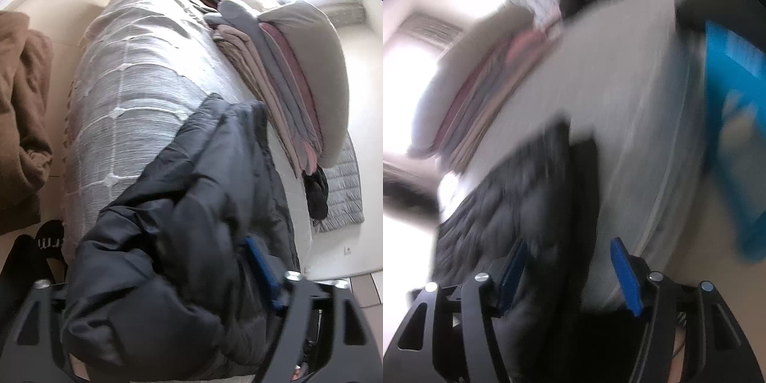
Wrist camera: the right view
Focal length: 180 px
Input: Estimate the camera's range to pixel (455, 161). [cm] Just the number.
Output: 80.3
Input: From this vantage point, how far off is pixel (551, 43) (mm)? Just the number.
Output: 583
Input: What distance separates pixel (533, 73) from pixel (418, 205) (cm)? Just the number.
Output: 222.4
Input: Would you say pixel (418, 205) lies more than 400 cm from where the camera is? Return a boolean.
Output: False
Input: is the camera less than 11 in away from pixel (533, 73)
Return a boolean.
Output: False
